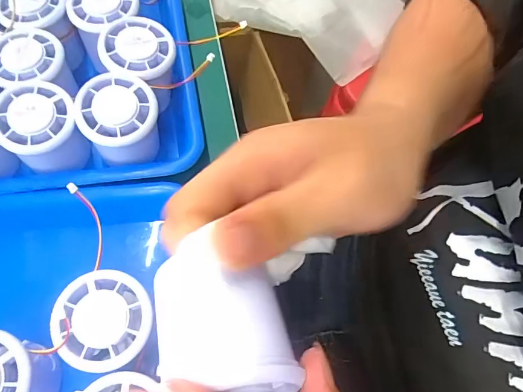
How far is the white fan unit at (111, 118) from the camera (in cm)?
27.8
